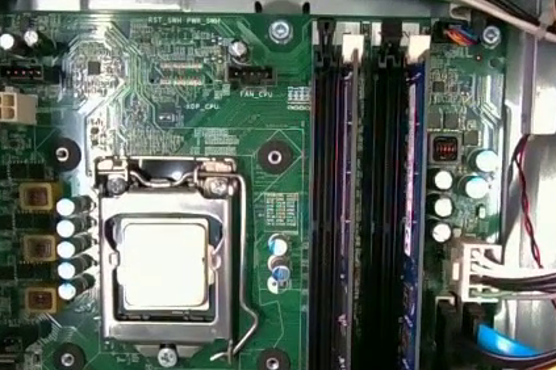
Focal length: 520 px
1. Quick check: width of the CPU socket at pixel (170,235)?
about 4.9 centimeters
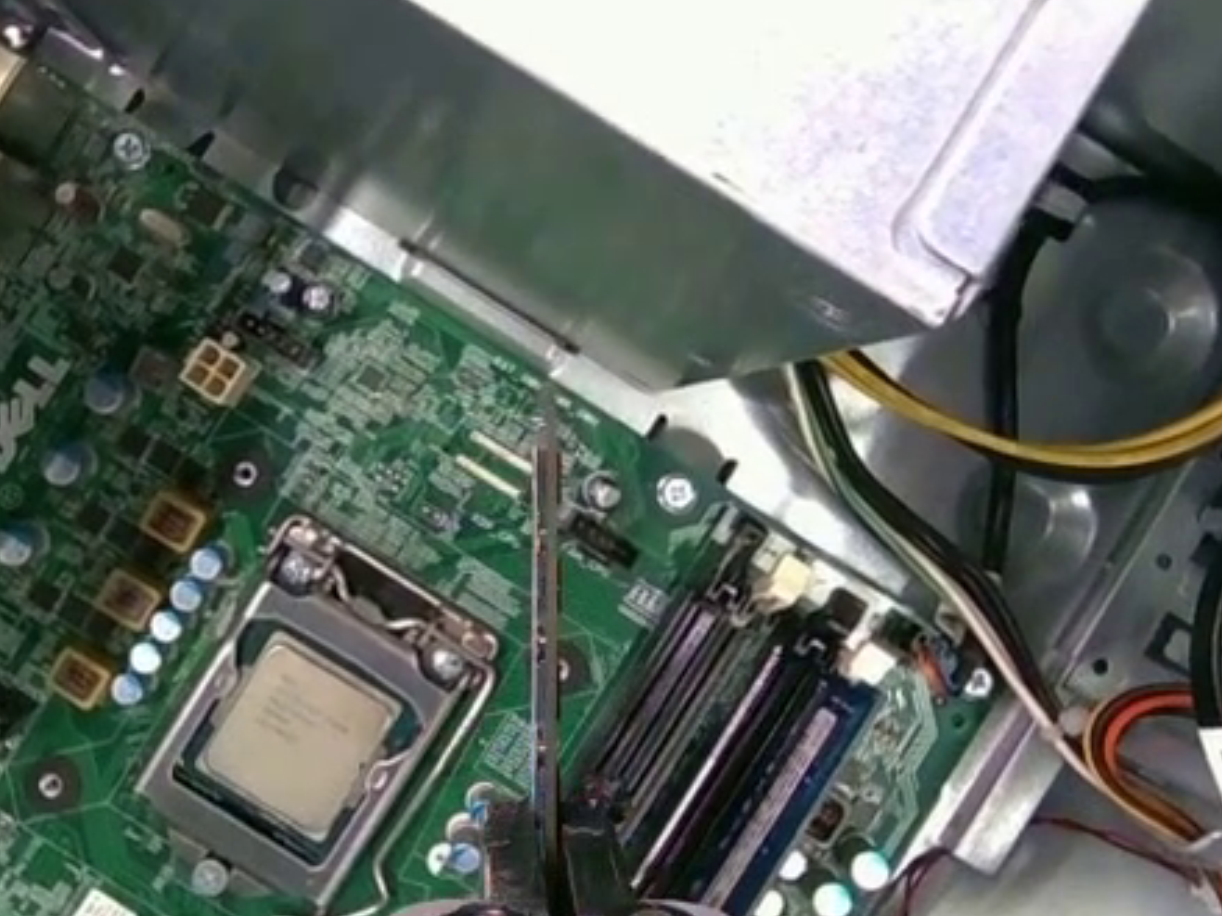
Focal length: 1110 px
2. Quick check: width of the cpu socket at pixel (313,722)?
about 4.9 centimeters
